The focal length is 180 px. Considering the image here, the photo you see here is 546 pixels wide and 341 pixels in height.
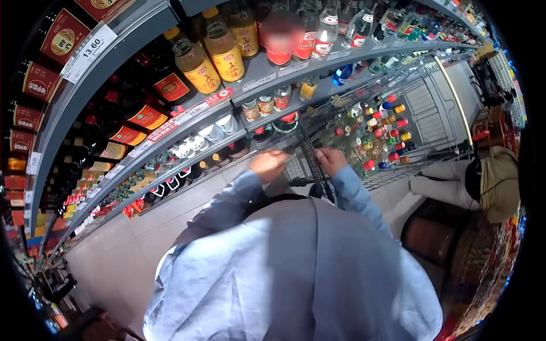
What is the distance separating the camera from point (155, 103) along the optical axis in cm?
39.3

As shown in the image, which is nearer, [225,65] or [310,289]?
[310,289]

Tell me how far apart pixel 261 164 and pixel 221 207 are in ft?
0.46

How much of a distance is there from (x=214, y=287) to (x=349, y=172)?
0.36 meters

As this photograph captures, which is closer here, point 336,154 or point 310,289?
point 310,289

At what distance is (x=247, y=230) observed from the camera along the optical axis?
205 millimetres

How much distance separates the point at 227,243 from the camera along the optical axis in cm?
19.3

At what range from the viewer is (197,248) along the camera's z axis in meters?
0.19

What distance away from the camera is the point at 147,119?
37.7cm

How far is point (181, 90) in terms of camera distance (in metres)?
0.40

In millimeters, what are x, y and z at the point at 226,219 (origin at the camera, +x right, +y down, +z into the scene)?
(-87, 119, 395)

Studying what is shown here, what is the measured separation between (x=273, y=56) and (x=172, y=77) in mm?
263

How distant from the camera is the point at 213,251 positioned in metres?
0.18

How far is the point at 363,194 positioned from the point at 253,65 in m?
0.46

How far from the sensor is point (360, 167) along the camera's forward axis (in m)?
0.70

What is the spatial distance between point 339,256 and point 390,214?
5.027ft

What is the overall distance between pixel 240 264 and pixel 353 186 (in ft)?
1.04

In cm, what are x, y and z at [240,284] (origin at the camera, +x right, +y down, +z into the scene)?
(-2.5, 12.4, 15.7)

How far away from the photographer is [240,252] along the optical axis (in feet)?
0.61

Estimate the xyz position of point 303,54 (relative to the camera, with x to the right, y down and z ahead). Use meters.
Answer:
(0.112, -0.322, 0.408)
